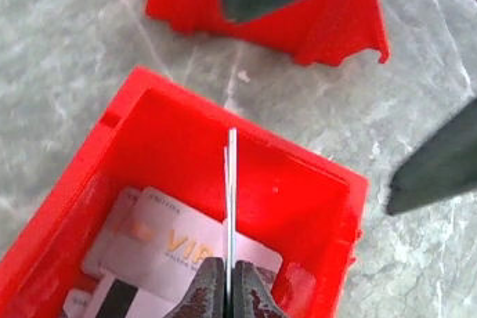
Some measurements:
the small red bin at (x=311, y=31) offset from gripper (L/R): right by 4.5 centimetres
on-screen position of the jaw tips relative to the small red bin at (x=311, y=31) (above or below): below
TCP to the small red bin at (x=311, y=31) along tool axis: 24.5 centimetres
